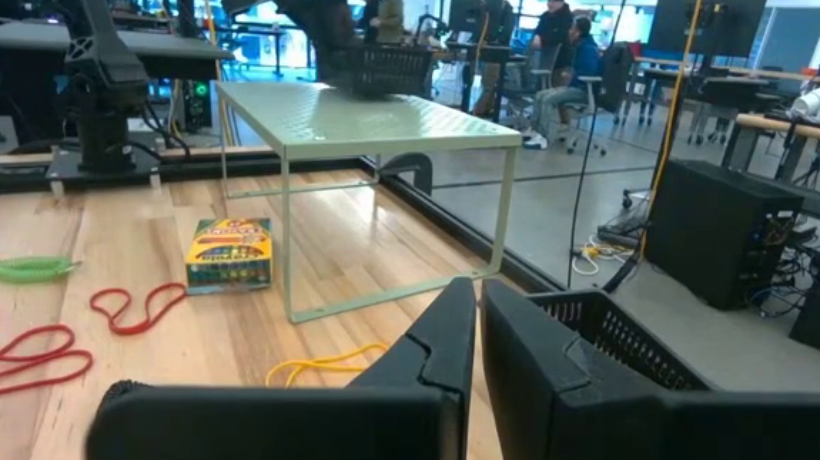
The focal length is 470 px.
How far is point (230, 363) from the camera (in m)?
0.336
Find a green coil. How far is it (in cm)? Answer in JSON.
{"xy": [30, 269], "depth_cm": 41.4}
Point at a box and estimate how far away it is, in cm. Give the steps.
Location: (230, 257)
Edge pixels: (187, 257), (271, 255)
Span in the image = √((271 − 187)² + (257 − 255)²) = 84 px
True span ≈ 7.3 cm
Distance from the camera = focal length × true span / span in the image = 470 × 7.3 / 84 = 40.8 cm
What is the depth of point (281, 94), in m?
0.537
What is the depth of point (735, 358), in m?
1.776
